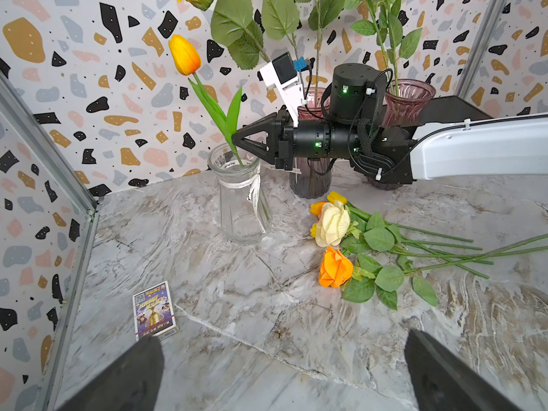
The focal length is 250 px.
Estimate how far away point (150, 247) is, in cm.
53.2
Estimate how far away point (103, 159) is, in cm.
59.4
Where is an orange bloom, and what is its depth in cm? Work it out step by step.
Pixel: (337, 267)
Edge pixels: (321, 264), (352, 274)
Apparent size = sqrt((352 - 321)**2 + (274 - 264)**2) = 33 px
Physical size ~ 5.3 cm
Distance from the camera = focal length * physical size / apparent size = 250 * 5.3 / 33 = 40.2 cm
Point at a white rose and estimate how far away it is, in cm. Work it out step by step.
Pixel: (332, 225)
Edge pixels: (325, 246), (340, 202)
Apparent size = sqrt((340 - 325)**2 + (246 - 202)**2) = 46 px
Physical size ~ 8.3 cm
Distance from the camera = focal length * physical size / apparent size = 250 * 8.3 / 46 = 45.1 cm
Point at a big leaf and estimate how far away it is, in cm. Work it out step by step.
Pixel: (279, 11)
Edge pixels: (262, 10), (298, 11)
Apparent size = sqrt((298 - 262)**2 + (11 - 10)**2) = 36 px
Physical size ~ 6.6 cm
Distance from the camera = focal length * physical size / apparent size = 250 * 6.6 / 36 = 45.8 cm
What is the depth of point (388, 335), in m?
0.397
